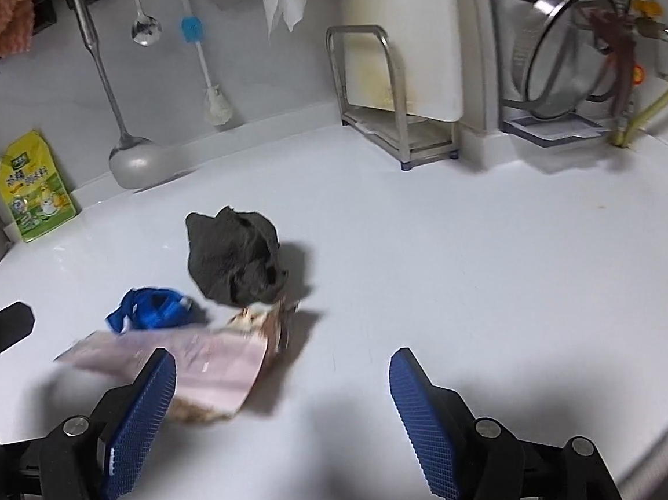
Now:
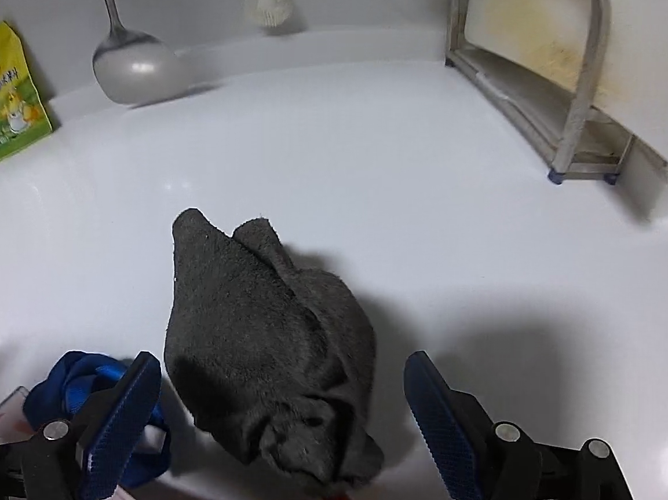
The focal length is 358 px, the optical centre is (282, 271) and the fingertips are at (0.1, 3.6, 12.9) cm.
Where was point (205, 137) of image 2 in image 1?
[190, 199]
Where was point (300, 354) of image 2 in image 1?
[245, 237]
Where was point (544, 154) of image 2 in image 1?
[396, 155]
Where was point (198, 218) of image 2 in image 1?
[196, 215]
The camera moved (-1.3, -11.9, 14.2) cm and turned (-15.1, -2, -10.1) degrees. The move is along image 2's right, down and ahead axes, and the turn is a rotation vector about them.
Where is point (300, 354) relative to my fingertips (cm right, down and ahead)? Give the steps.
Match in image 1: (245, 237)
Lens distortion: small
With the camera's turn undone = (245, 237) rotated by (15.1, 2, 10.1) degrees = (271, 132)
Shift in y = 132 - 354 = -222 px
Pixels from centre = 132 - 271 = -139 px
Depth = (focal length × move down - pixels from centre × move ahead) / shift = (358 × (-11.9) - (-139) × 14.2) / (-222) = (-4260.2 - (-1973.8)) / (-222) = -2286.4 / (-222) = 10.3 cm
Right of the camera = (x - centre x) × depth / focal length = (300 - 282) × 10.3 / 358 = 0.5 cm
Down from the camera = (y - centre y) × depth / focal length = (354 - 271) × 10.3 / 358 = 2.4 cm
From the fingertips = (right, down, depth) - fingertips = (0.5, 2.4, 10.3) - (0.1, 3.6, 12.9) = (0.4, -1.2, -2.6) cm
Between the fingers? no
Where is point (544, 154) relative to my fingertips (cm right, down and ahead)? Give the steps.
Match in image 1: (396, 155)
Lens distortion: too large to triangulate
Depth by eye ≈ 20.2 cm
Right of the camera ≈ 19.6 cm
Down from the camera ≈ -8.7 cm
From the fingertips = (right, down, depth) - fingertips = (19.6, -8.7, 20.2) - (0.1, 3.6, 12.9) = (19.5, -12.3, 7.3) cm
Between the fingers? no
